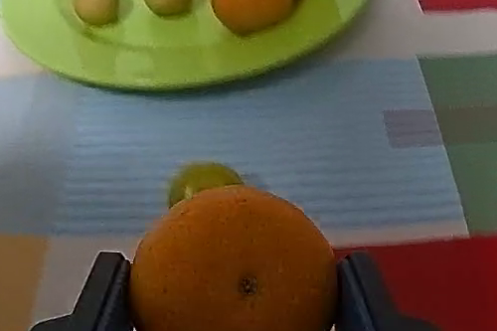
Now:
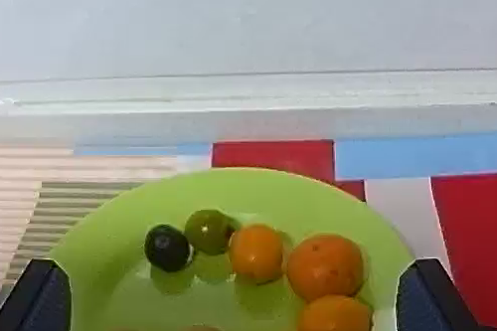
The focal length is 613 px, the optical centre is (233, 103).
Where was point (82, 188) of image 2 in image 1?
out of view
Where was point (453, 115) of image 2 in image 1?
out of view
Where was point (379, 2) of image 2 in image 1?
out of view
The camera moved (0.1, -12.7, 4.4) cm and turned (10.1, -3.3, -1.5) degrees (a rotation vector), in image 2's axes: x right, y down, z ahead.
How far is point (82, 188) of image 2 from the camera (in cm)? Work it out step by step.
In image 1: out of view, so can't triangulate
Depth by eye ≈ 42.1 cm
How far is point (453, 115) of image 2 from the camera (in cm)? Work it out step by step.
In image 1: out of view, so can't triangulate
Depth by eye ≈ 41.2 cm
